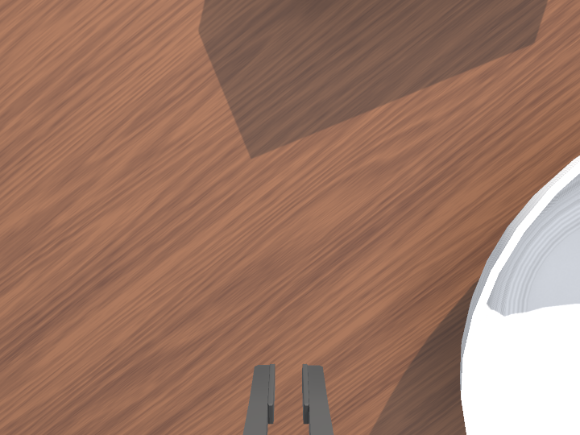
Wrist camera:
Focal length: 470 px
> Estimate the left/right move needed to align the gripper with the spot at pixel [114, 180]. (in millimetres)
left: 64 millimeters
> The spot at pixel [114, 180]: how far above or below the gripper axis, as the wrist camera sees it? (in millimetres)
up: 53 millimeters
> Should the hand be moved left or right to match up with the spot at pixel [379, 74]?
right
